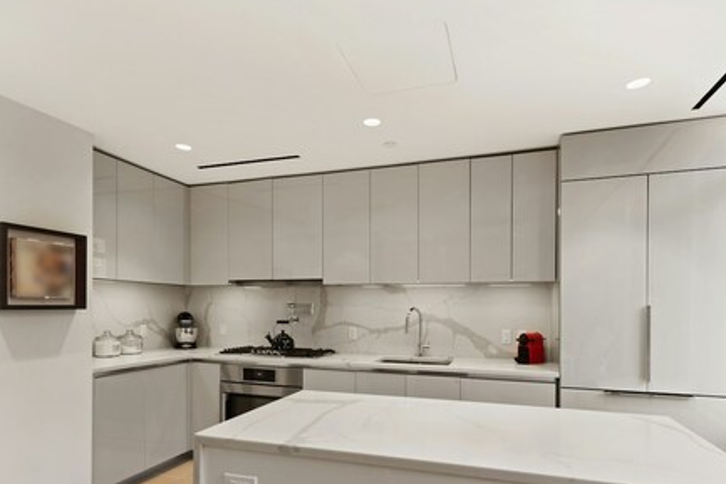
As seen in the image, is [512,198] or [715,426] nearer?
[715,426]

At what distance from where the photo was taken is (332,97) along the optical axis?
103 inches

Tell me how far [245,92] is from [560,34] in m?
1.54

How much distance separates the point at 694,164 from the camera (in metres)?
2.84

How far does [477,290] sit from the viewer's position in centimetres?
386

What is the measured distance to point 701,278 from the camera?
2743 mm

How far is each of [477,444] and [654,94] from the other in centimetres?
218

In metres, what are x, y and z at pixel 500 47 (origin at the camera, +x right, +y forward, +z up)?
(0.60, 2.11, 0.83)

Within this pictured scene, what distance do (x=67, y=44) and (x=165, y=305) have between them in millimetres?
2807

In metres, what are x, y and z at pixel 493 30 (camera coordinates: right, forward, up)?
(0.53, 1.99, 0.85)

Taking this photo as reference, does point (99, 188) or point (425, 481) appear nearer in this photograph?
point (425, 481)

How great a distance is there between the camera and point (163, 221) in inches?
161

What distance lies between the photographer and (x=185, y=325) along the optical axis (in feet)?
14.3

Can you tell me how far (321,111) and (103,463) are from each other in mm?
2709

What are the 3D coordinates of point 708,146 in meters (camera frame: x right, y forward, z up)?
(2.06, 2.83, 0.56)

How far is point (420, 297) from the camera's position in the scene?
13.1ft

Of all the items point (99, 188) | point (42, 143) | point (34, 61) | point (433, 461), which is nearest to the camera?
point (433, 461)

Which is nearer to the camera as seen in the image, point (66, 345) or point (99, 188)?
point (66, 345)

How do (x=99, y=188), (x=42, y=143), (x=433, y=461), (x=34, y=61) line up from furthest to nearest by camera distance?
1. (x=99, y=188)
2. (x=42, y=143)
3. (x=34, y=61)
4. (x=433, y=461)

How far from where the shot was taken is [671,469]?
1.21 metres

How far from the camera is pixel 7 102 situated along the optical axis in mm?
2621

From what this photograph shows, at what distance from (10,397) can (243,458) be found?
70.3 inches

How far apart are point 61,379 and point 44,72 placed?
67.1 inches
